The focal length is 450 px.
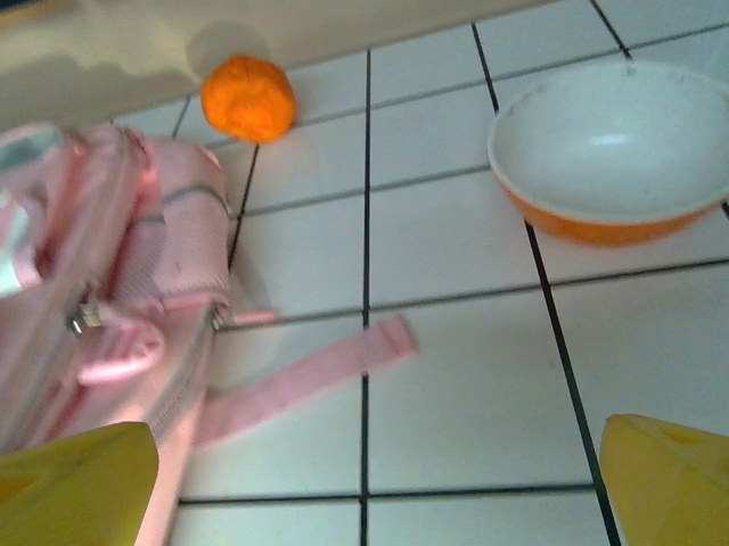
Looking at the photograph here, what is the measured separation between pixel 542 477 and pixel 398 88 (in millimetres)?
320

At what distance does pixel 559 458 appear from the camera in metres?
0.19

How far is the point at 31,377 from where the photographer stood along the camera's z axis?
0.21 m

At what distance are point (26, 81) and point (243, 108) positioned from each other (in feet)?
1.10

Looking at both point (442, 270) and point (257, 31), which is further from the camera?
point (257, 31)

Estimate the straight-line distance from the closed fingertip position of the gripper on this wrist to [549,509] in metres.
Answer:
0.13

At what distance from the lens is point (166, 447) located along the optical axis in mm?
209

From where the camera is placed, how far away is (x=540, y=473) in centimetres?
19.1

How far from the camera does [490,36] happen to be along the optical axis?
0.40 m

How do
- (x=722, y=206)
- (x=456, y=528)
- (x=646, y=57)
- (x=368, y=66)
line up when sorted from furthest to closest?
(x=368, y=66) → (x=646, y=57) → (x=722, y=206) → (x=456, y=528)

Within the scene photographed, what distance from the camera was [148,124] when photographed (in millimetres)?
471

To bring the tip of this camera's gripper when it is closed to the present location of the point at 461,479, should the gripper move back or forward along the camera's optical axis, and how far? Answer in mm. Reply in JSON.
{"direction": "forward", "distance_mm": 105}

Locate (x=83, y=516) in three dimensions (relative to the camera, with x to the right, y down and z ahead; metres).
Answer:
(-0.045, 0.039, 0.072)

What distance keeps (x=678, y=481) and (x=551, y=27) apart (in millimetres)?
409

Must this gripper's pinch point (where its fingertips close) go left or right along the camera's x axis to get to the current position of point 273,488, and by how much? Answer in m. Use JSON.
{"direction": "left", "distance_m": 0.046}

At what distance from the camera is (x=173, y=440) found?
0.705ft

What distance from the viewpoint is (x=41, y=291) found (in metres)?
0.24

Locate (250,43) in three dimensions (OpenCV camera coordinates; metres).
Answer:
(-0.121, -0.248, 0.473)

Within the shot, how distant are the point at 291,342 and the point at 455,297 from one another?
98mm

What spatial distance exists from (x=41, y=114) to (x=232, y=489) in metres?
0.55

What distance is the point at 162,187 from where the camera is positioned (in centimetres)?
31.2

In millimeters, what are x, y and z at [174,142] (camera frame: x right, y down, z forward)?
(-144, -103, 341)

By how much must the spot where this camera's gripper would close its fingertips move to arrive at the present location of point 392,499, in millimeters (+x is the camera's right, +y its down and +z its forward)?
(11, 65, 108)

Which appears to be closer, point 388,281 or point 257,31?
point 388,281

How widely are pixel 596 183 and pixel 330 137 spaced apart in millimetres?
208

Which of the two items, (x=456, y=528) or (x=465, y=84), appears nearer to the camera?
(x=456, y=528)

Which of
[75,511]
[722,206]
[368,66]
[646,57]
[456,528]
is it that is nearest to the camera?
[75,511]
